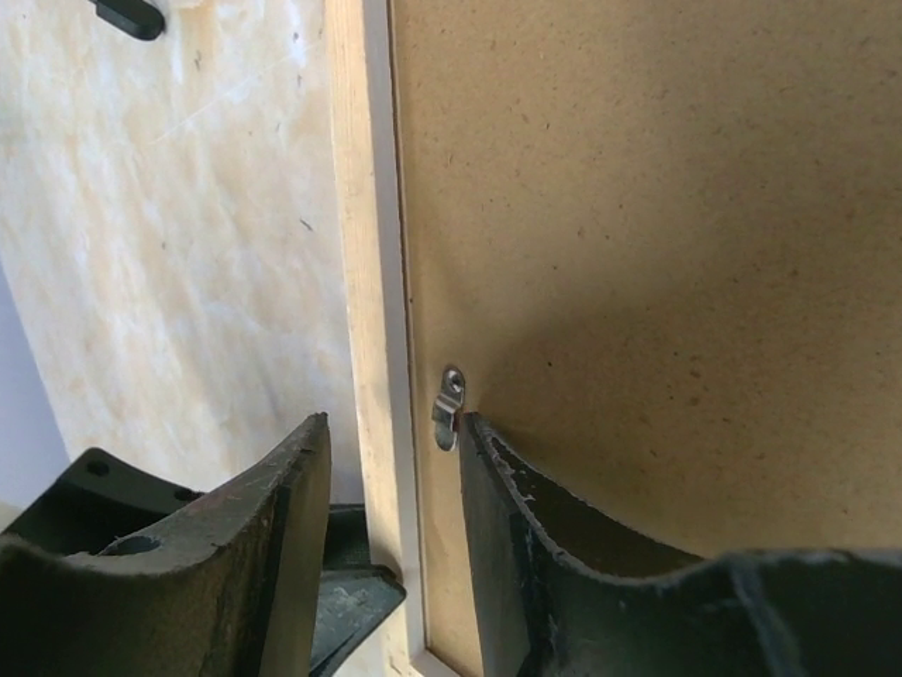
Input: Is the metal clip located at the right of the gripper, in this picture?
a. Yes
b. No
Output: a. Yes
